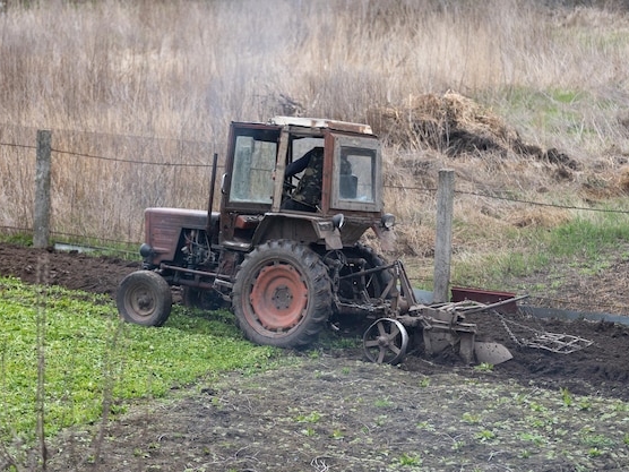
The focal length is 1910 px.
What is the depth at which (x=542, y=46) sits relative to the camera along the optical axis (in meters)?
39.1

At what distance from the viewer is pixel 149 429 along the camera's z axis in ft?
37.6

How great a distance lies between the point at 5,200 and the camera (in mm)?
26397

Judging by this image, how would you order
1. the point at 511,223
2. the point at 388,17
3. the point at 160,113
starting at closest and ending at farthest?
1. the point at 511,223
2. the point at 160,113
3. the point at 388,17

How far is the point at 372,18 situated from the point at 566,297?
852 inches

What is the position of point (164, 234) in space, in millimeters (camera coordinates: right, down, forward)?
(-1481, -11, 18911)

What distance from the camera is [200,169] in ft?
85.7

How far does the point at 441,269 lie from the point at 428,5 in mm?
23668

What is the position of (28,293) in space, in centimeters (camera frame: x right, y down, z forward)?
(-292, 59, 1958)

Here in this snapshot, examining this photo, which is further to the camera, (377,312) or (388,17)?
(388,17)

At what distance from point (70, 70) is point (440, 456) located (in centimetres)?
2625

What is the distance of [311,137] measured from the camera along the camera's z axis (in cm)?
1708

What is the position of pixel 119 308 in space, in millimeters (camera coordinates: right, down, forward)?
(-1863, 691, 18268)

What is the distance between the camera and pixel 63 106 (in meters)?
33.3

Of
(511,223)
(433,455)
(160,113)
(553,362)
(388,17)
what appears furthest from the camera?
(388,17)

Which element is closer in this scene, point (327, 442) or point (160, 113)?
point (327, 442)

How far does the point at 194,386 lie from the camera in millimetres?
13798

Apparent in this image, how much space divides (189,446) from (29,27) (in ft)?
106

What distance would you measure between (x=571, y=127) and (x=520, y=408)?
19.3 metres

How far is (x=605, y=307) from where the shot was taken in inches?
755

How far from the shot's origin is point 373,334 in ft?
55.5

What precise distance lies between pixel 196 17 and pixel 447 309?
27.2 meters

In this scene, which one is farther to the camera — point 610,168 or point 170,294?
point 610,168
